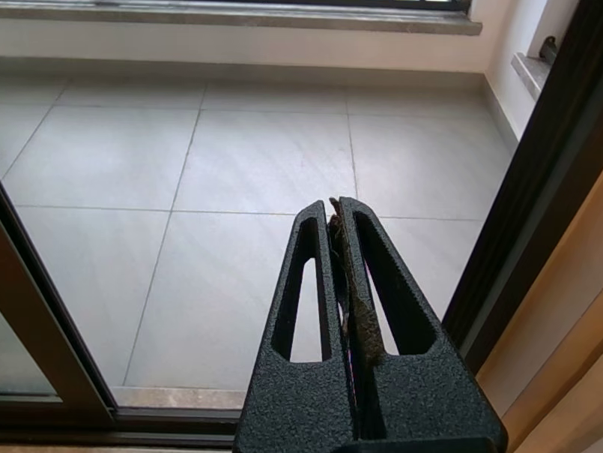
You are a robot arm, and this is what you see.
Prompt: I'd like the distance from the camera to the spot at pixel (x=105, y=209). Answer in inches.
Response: The camera is 60.0 in from the spot at pixel (x=105, y=209).

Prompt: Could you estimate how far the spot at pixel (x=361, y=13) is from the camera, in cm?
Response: 196.3 cm from the camera.

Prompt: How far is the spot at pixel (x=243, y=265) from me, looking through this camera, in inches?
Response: It's about 54.7 in away.

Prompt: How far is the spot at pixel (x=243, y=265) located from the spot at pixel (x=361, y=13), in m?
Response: It's about 1.211 m.

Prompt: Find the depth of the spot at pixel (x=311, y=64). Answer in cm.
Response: I'd estimate 208.1 cm.

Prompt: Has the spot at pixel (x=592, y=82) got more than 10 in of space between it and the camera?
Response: Yes.

